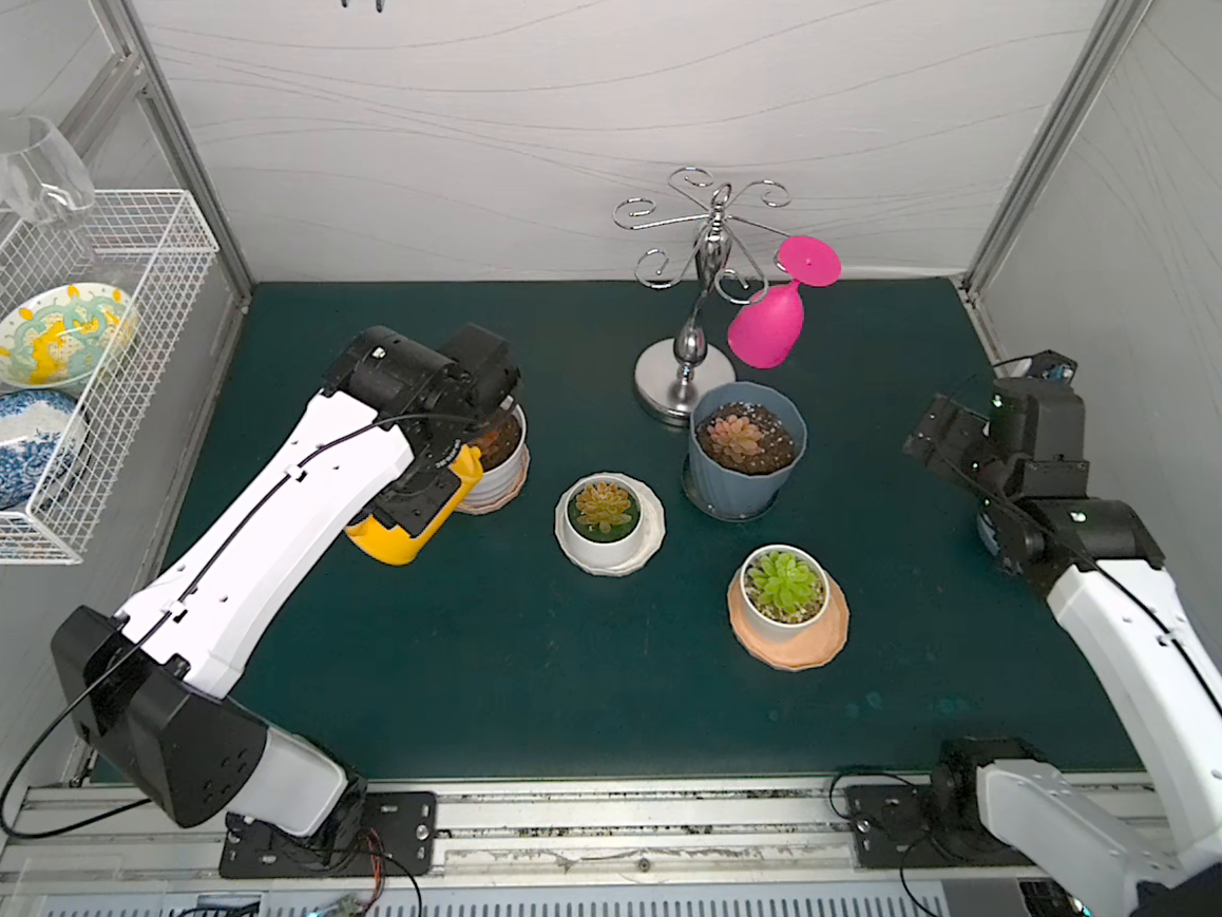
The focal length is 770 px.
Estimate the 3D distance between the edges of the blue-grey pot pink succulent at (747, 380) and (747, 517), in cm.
16.9
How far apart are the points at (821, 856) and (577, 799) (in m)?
0.240
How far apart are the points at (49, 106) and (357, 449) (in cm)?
64.7
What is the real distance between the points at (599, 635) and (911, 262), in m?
0.809
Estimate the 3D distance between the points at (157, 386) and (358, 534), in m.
0.227
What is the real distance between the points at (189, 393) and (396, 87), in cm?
55.5
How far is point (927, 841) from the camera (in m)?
0.741
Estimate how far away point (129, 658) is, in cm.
40.1
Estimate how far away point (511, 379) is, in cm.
62.3
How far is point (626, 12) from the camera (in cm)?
93.6
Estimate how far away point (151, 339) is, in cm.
70.0
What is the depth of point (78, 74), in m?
0.876
